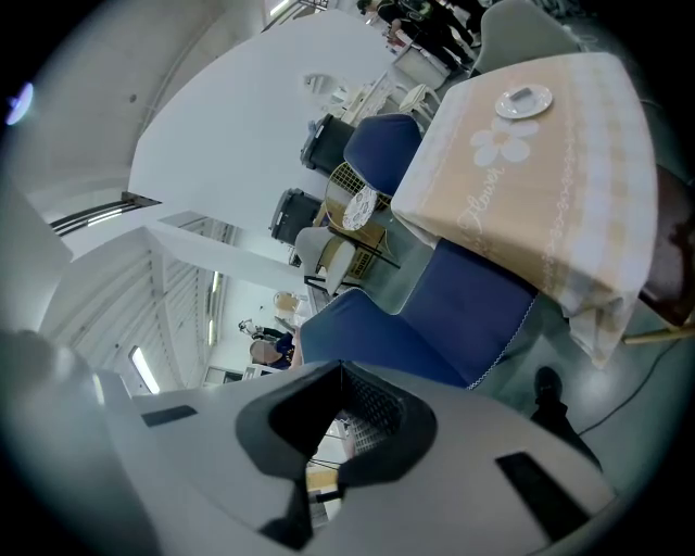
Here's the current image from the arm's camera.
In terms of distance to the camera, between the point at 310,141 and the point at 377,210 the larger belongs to the point at 377,210.
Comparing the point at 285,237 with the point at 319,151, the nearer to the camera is the point at 319,151.
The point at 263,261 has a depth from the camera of 1.6 m.
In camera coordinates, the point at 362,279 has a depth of 1.7 m.
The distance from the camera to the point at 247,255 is 1.5 m.
